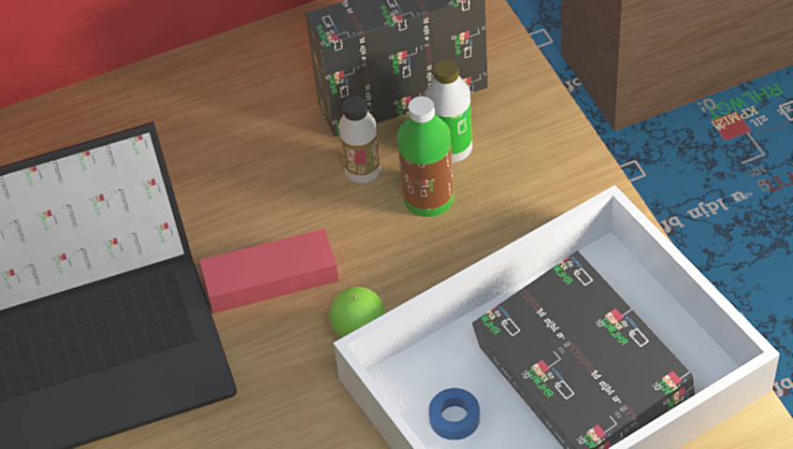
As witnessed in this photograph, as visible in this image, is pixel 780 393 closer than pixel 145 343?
No

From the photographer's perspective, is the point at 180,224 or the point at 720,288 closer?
the point at 180,224

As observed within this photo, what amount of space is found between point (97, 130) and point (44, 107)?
0.091 meters

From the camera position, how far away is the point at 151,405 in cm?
195.7

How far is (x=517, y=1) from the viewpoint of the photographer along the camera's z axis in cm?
354.9

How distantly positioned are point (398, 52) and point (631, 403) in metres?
0.568

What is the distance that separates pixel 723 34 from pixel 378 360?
1492 millimetres

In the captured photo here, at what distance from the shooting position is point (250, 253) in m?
2.060

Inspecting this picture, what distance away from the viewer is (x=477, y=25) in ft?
7.062

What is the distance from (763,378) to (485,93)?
0.577 meters

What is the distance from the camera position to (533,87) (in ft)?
7.368

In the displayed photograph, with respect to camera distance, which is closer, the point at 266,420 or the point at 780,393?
the point at 266,420

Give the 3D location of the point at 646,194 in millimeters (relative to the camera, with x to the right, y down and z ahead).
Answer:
(476, -58, 3203)

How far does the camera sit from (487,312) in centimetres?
194.4

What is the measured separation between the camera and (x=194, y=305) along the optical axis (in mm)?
2043

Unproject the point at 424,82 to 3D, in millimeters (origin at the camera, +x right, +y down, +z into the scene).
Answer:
(36, -185, 2197)

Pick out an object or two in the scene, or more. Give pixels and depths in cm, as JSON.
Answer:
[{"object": "box", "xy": [392, 51], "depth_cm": 213.2}]

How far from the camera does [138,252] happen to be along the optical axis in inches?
81.20
